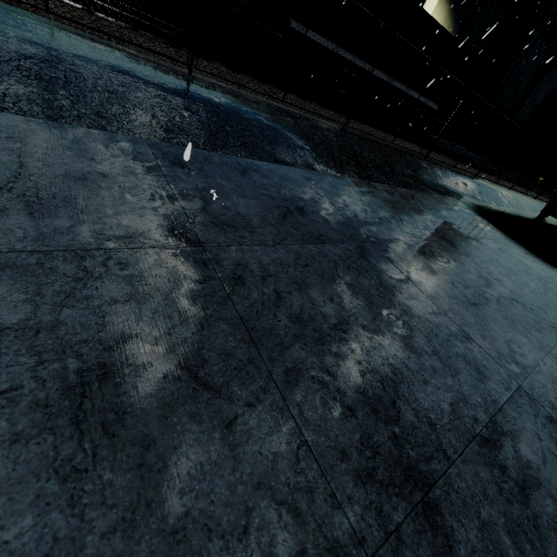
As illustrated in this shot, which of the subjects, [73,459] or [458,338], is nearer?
[73,459]

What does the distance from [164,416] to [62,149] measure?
1607mm

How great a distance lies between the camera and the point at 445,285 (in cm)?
212

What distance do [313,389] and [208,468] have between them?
43 centimetres

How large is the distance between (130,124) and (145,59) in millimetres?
2758

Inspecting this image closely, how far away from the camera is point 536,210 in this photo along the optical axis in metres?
13.7

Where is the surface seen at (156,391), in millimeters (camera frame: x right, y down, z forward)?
(-354, 326, 806)

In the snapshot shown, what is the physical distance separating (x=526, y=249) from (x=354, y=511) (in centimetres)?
512

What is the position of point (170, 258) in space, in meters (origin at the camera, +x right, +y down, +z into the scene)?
(-0.48, -0.09, 1.23)

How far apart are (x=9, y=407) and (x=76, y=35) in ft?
19.3

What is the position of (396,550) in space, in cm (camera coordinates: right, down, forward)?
(31, 72, 74)

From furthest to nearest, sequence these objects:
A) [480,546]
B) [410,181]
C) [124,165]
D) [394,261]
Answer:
[410,181] → [394,261] → [124,165] → [480,546]

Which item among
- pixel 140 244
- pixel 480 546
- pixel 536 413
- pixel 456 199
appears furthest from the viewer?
pixel 456 199

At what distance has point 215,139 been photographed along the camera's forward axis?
3695 mm

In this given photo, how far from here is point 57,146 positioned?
5.07 feet

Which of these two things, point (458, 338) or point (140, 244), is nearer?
point (140, 244)

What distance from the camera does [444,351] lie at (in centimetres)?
149

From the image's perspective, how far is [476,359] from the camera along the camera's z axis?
154 centimetres

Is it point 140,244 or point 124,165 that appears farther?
point 124,165

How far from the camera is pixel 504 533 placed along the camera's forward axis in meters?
0.88

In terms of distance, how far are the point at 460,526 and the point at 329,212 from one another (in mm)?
1980

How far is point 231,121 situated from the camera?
160 inches

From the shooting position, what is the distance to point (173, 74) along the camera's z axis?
476 centimetres
